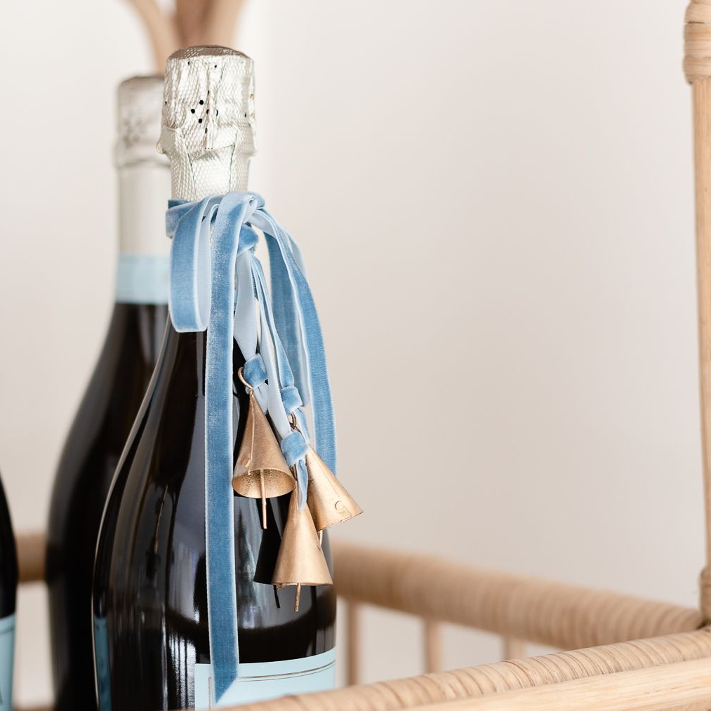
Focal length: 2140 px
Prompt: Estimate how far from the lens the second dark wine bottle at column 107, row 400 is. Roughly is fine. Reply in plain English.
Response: Roughly 91 centimetres from the viewpoint.

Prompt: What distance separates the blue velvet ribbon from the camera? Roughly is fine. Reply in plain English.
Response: Roughly 70 centimetres.

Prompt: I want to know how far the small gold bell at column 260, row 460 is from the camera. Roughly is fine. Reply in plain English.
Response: 68 centimetres.

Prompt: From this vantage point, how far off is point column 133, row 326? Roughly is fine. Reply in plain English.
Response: Depth: 90 centimetres.

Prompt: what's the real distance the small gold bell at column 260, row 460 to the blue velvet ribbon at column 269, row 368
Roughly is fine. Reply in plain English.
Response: approx 3 centimetres

